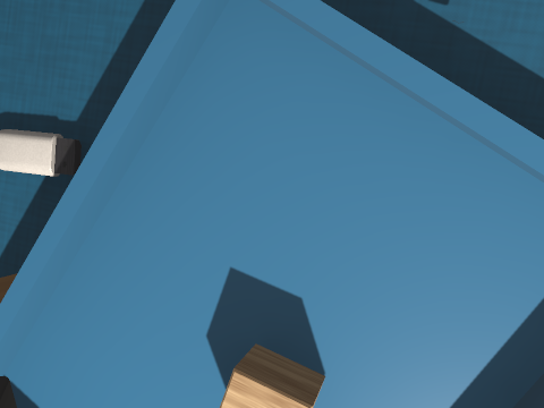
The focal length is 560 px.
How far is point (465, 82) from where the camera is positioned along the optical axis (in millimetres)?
185

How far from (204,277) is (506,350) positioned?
10.5cm

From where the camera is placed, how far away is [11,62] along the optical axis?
0.227m

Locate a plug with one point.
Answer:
(33,152)

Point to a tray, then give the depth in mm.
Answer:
(306, 234), 197 mm

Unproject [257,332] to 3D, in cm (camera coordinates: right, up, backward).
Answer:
(-0.5, -4.7, -20.4)

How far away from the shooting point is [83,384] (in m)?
0.224

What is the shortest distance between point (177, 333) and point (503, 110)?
13.9 cm

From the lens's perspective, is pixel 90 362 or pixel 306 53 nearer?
pixel 306 53

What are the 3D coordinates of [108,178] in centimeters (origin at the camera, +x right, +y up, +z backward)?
(-6.0, 0.9, -20.3)

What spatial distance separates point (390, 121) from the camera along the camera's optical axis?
18.8cm

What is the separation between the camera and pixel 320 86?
0.631 ft

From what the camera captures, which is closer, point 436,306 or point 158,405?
point 436,306

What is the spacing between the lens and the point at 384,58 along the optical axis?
16.8 cm

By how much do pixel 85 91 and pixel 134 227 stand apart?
0.058m

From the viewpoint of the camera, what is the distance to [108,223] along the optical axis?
0.216 m

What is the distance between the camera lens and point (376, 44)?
16.9 cm
